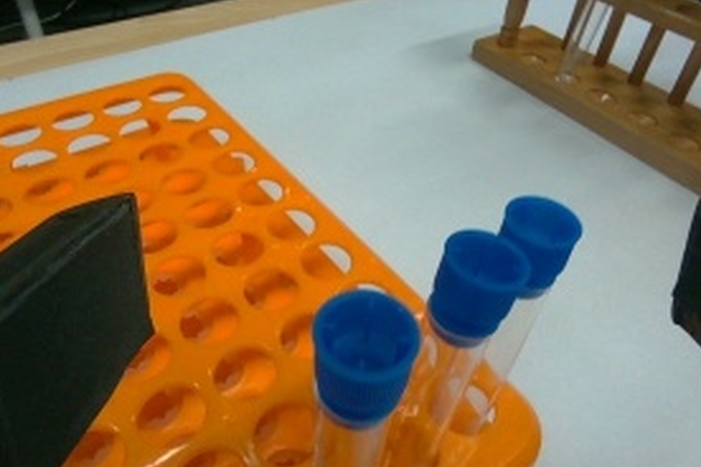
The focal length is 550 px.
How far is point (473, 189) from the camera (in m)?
0.309
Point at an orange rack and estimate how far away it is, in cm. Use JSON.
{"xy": [199, 432], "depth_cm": 14.5}
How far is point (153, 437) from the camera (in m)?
0.144
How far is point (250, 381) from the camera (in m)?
0.163
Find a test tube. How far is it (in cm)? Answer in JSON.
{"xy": [367, 341], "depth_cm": 8.6}
